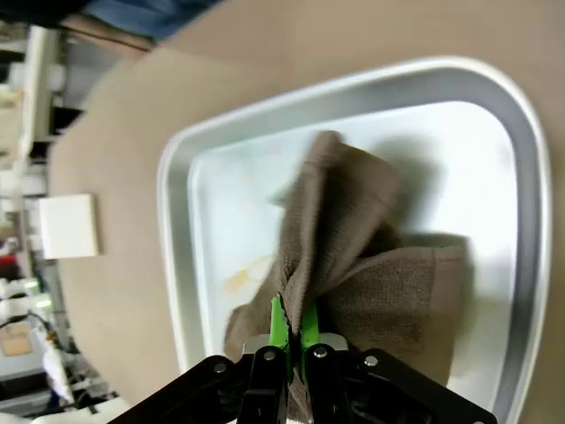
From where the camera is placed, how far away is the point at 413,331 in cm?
13.5

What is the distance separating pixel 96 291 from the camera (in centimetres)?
55.5

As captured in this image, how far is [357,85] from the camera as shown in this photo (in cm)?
16.5

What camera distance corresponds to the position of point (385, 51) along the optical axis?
0.174m

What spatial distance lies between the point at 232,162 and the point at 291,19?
12.2 cm

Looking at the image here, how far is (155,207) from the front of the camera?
14.09 inches

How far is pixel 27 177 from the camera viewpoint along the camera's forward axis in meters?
3.977

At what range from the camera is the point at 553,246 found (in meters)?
0.122

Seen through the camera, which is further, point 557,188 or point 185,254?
point 185,254

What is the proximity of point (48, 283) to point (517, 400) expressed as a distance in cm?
229.9

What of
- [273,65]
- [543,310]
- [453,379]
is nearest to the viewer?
[543,310]

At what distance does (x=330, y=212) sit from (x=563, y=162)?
0.121m

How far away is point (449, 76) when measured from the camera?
0.135 meters

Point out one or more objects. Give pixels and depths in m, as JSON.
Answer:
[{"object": "metal tray", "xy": [175, 268], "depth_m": 0.297}, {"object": "brown cloth", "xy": [354, 258], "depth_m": 0.131}]

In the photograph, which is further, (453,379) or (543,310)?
(453,379)

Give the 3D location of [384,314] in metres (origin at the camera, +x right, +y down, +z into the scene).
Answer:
(0.045, 0.045, 0.136)

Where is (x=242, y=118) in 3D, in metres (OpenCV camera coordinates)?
(-0.028, -0.066, 0.223)

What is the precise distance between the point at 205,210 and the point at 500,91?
24.9 cm
